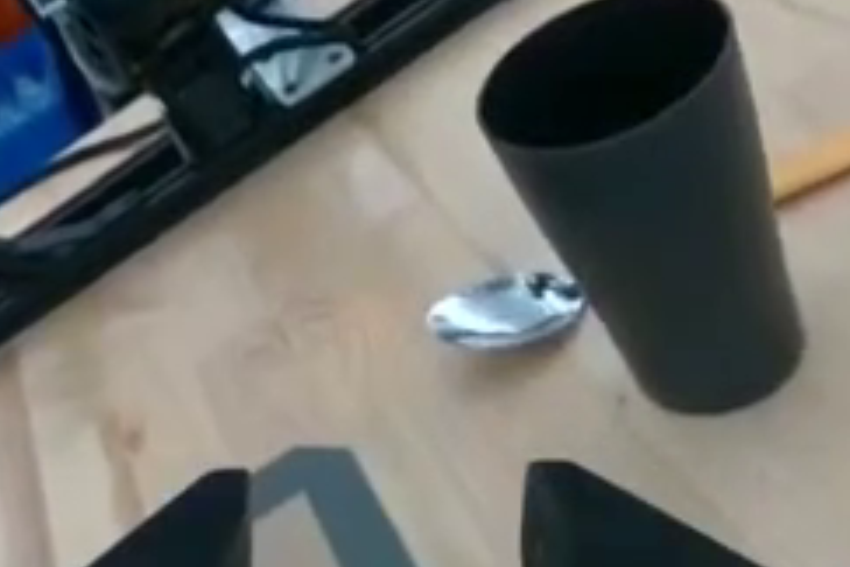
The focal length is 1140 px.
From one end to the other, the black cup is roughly 14.0 cm.
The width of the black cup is 6.6 cm.
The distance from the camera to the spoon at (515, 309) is 45.7 cm.
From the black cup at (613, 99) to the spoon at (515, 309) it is 11.7 cm.
